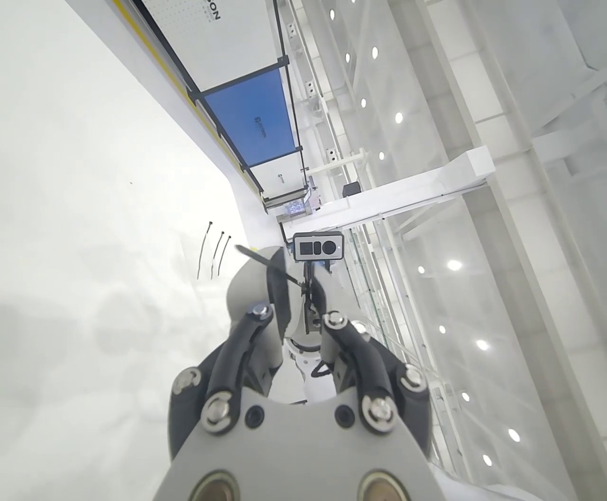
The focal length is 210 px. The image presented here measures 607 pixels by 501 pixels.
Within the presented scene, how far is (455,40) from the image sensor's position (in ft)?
8.539

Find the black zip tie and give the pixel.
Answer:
(259,259)

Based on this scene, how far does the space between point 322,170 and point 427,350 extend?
4258 mm

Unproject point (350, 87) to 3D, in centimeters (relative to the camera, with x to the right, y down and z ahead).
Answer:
(118.0, -342.5, 442.6)

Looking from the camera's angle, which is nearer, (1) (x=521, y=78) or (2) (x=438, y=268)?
(1) (x=521, y=78)

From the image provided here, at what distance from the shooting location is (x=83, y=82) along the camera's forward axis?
9.36 inches

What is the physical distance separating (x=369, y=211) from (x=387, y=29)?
2956 millimetres

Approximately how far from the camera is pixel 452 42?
102.46 inches

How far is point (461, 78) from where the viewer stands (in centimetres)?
253.8

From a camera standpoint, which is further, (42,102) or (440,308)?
(440,308)

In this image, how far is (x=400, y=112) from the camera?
3.449 m

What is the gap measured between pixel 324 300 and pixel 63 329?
209mm

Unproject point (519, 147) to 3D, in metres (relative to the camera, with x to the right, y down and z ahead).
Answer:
(2.554, -1.175, 2.390)

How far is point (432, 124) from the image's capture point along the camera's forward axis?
2.994 metres

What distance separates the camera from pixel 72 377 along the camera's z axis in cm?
16.3

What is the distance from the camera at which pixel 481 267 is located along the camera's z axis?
297.0cm

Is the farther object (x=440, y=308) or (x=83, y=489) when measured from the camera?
(x=440, y=308)

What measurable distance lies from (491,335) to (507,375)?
539mm
